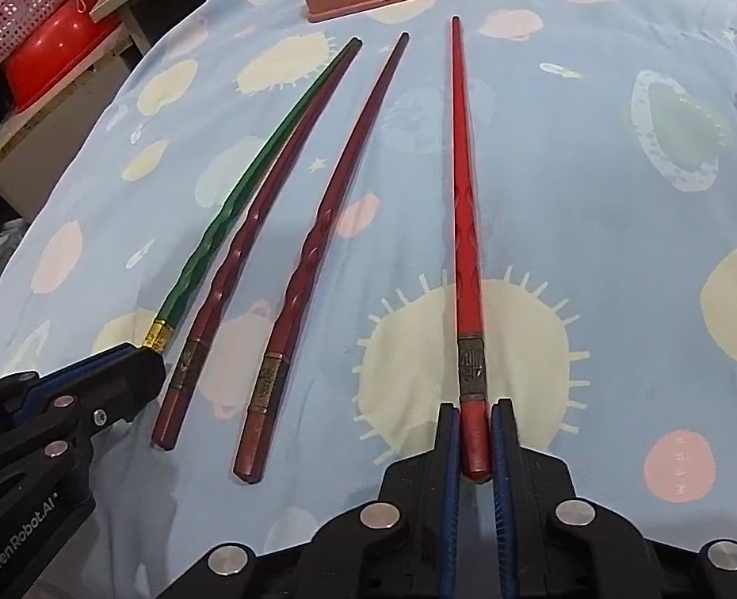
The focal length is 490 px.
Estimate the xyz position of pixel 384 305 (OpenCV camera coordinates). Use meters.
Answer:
(0.005, 0.002, 0.155)

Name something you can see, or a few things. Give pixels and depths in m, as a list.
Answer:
- bright red chopstick [463,211]: 0.161 m

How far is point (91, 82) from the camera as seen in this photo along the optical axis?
2.004ft

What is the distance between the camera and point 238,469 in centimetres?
13.6

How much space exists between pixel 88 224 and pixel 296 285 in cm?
17.5

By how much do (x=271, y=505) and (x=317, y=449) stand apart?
0.071ft

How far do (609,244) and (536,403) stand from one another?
0.06m

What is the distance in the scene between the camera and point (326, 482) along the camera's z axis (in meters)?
0.13

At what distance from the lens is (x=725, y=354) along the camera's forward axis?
0.349ft

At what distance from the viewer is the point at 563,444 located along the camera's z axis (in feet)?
0.37

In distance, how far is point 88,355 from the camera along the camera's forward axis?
0.20 metres

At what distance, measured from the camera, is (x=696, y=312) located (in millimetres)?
116

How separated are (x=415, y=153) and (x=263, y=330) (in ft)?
0.30

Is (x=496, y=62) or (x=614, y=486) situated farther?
(x=496, y=62)

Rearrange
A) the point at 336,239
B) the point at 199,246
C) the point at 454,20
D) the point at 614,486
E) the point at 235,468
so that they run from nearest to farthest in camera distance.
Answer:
the point at 614,486
the point at 235,468
the point at 336,239
the point at 199,246
the point at 454,20

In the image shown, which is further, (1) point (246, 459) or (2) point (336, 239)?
(2) point (336, 239)

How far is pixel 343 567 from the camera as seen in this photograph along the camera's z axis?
68mm

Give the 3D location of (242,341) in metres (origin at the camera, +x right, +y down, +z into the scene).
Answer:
(-0.044, 0.015, 0.169)
